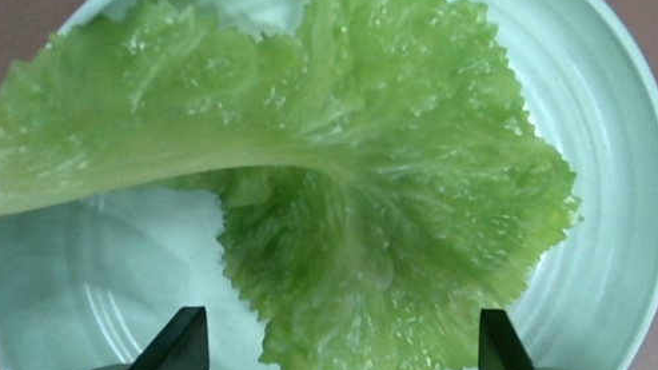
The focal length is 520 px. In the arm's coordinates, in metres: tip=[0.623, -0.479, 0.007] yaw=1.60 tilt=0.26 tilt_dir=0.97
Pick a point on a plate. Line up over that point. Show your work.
Plate: at (84, 278)
Where the gripper would land: (342, 343)
Offset right in the image ≈ -0.072 m
Offset up in the image ≈ 0.030 m
Image right, in the arm's axes = (cos(yaw), sin(yaw)) = (cos(1.60), sin(1.60)) = (-0.029, 1.000)
Image up, in the arm's axes = (-sin(yaw), cos(yaw)) = (-1.000, -0.029)
Move = offset right × image right + offset up × image up = -0.072 × (-0.029, 1.000) + 0.030 × (-1.000, -0.029) = (-0.028, -0.073) m
Goal = tip + move = (0.623, -0.479) + (-0.028, -0.073) = (0.595, -0.552) m
Distance to move = √((-0.028)² + (-0.073)²) = 0.078 m
Lined up before moving (within 0.02 m)? 0.078 ≥ 0.02, so no
